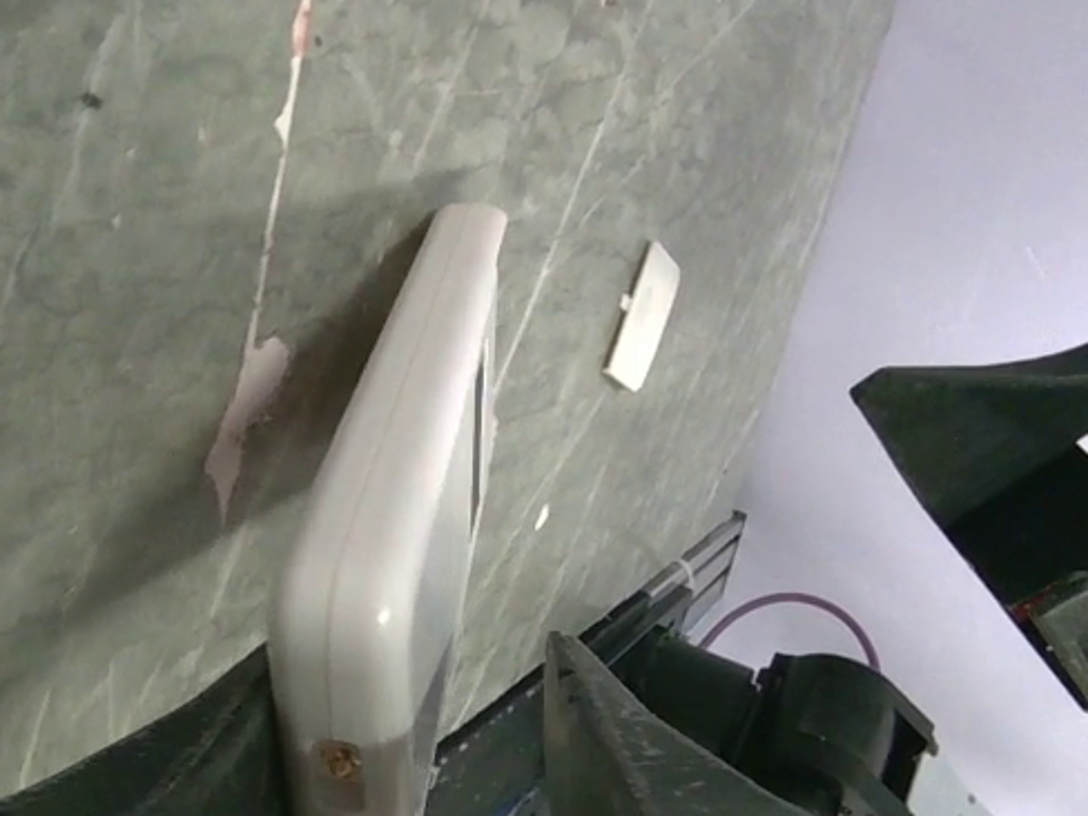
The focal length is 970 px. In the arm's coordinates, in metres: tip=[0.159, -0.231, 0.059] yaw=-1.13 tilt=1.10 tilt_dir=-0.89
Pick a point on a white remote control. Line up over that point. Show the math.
White remote control: pixel (364, 625)
Going straight down, the gripper lands at: (177, 549)
Gap right in the picture ≈ -0.026 m, ignoring height (the point only appears right of the landing spot because of the viewpoint)
Gap up in the picture ≈ 0.031 m, ignoring height (the point only appears below the landing spot because of the viewpoint)
Picture right, in the arm's axes = (cos(yaw), sin(yaw)) = (cos(-1.13), sin(-1.13)) = (0.427, -0.904)
Picture up, in the arm's axes = (-sin(yaw), cos(yaw)) = (0.904, 0.427)
Move = gap right × picture right + gap up × picture up = -0.026 × (0.427, -0.904) + 0.031 × (0.904, 0.427) = (0.017, 0.037) m
New position = tip + move = (0.159, -0.231) + (0.017, 0.037) = (0.176, -0.194) m
Distance to move = √(0.017² + 0.037²) = 0.041 m
Already lined up (within 0.02 m)? 0.041 ≥ 0.02, so no
